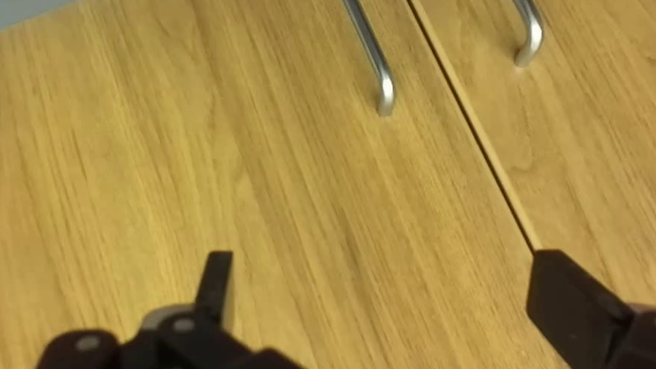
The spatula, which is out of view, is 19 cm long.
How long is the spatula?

19 cm

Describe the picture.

A robot's black gripper is in front of two light wooden cabinet doors with curved silver handles.

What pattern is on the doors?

The doors have a streaky wood grain pattern.

i need the depth for the spot at pixel (452, 306)

27 centimetres

